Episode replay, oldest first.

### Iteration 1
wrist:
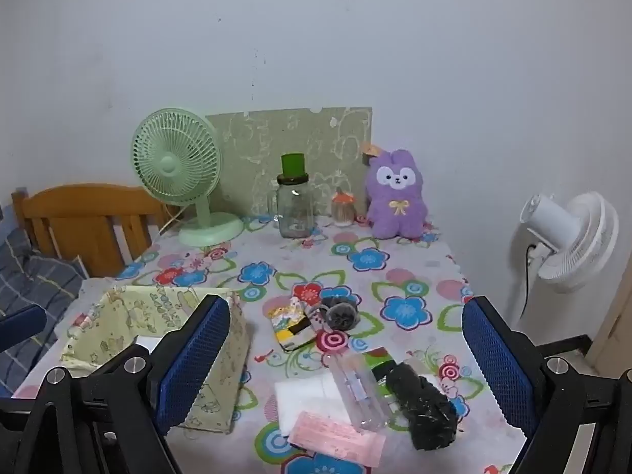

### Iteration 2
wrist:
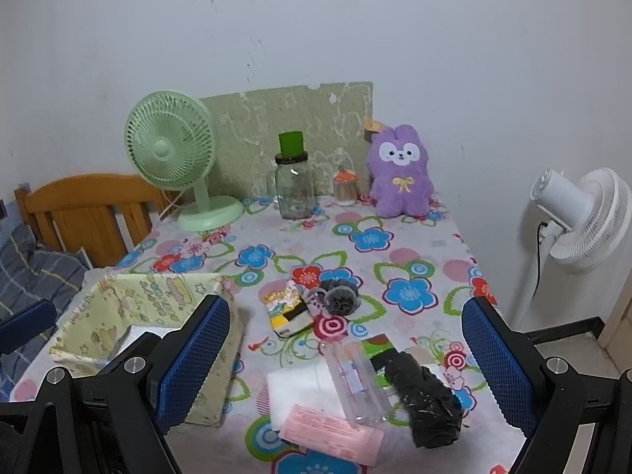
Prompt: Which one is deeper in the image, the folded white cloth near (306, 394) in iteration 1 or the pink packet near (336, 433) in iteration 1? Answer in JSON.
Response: {"answer": "folded white cloth"}

